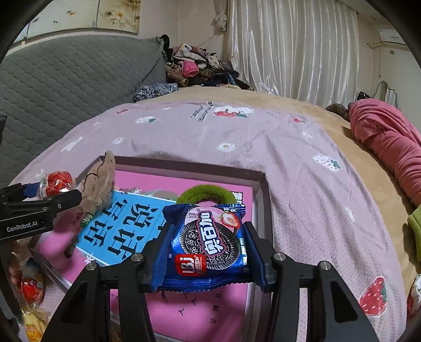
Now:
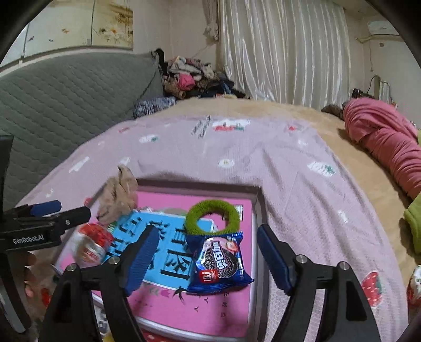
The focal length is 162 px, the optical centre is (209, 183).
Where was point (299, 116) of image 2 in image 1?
[304, 111]
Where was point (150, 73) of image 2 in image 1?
[153, 58]
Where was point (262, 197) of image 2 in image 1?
[265, 185]
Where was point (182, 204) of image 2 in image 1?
[174, 187]
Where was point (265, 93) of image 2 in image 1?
[269, 87]
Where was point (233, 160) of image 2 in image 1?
[234, 145]
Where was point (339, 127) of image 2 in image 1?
[344, 126]
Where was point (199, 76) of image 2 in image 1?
[204, 64]
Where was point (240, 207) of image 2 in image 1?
[239, 195]
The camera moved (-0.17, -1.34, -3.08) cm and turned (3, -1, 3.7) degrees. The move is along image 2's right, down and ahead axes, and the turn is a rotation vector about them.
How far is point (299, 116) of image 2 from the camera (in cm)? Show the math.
Same point in image 1: (304, 111)
Lens distortion: too large to triangulate
Depth ≈ 79.2 cm
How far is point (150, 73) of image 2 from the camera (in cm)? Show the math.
Same point in image 1: (153, 58)
Lens distortion: too large to triangulate
Depth ≈ 112.4 cm
